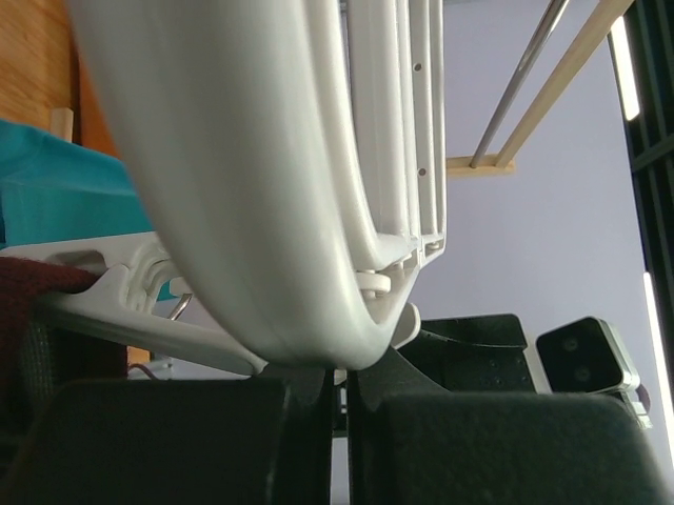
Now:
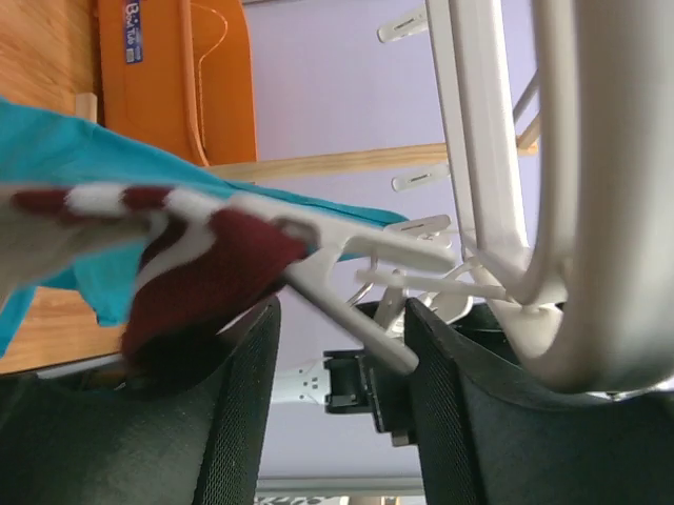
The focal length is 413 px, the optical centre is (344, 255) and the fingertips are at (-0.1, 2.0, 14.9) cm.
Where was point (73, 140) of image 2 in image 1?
[20, 149]
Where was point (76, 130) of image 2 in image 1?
[24, 139]
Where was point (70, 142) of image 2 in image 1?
[16, 151]
